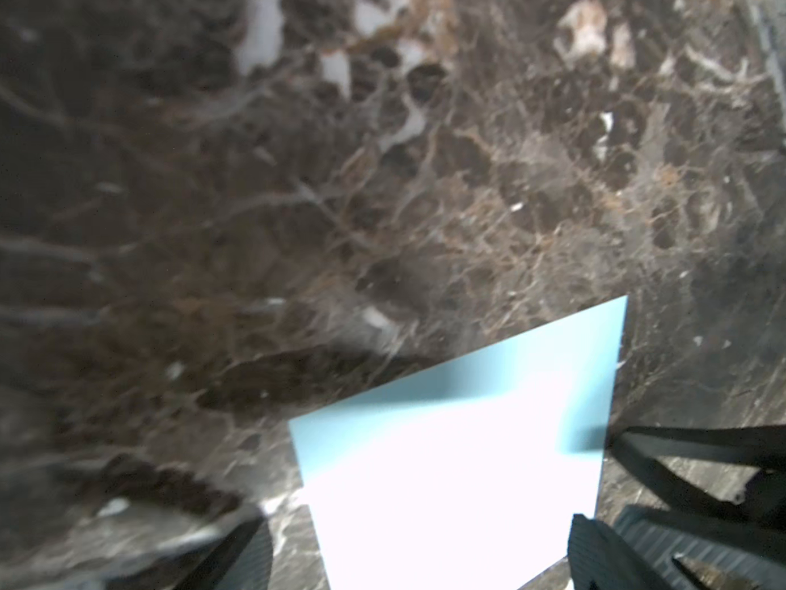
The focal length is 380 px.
Would a move to the left bring the gripper in line with the pale blue paper at <451, 482>? Return a boolean. Answer: False
How far into the scene is the pale blue paper at <451, 482>, counting from the camera? Roughly is fine. Answer: Approximately 5 inches.
